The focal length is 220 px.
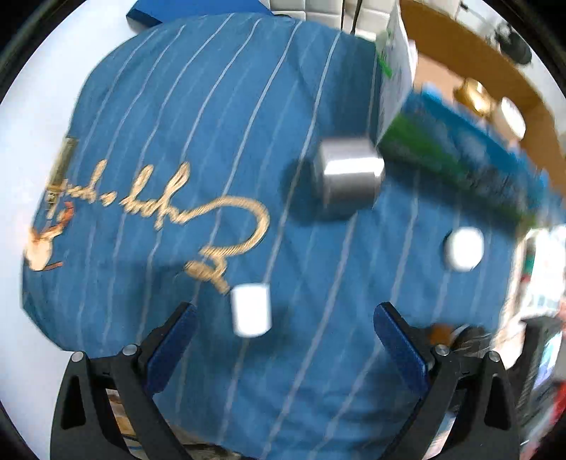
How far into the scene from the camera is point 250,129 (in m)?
0.232

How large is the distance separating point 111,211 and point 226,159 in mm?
187

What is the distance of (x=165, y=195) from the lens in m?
0.234

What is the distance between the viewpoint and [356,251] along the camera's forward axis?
21.9cm

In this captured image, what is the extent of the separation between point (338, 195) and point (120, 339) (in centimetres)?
34.1

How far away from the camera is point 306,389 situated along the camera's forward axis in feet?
0.698

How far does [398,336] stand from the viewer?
0.077 metres

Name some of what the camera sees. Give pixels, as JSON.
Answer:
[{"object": "cardboard box", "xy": [477, 70]}]

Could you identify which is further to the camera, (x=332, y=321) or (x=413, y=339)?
(x=332, y=321)

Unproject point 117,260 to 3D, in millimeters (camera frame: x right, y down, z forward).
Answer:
(-228, 29, 234)

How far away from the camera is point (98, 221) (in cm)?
23.6

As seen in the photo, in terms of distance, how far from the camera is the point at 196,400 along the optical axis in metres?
0.217

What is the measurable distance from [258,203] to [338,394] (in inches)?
9.66

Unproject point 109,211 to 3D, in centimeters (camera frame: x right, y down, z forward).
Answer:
(-25.1, -4.1, 23.6)

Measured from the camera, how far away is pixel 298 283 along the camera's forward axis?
22.0cm

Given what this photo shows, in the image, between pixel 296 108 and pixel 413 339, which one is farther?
pixel 296 108

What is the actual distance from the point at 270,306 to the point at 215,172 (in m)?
0.160
